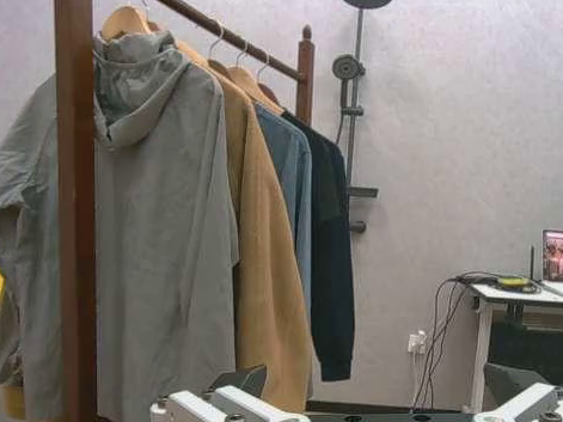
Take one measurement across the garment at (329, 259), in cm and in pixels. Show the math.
Real size ≈ 65.1 cm
Edge pixels: (312, 129), (345, 379)
Size in the image = √((345 − 312)² + (379 − 129)²) = 252 px
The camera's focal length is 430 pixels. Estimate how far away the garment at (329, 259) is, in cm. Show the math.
Depth = focal length × real size ÷ size in the image = 430 × 65.1 ÷ 252 = 111.1 cm
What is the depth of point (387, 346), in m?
2.10
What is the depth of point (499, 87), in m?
1.99
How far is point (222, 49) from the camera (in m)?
1.95
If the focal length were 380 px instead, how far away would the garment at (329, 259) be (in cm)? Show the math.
Depth = focal length × real size ÷ size in the image = 380 × 65.1 ÷ 252 = 98.2 cm
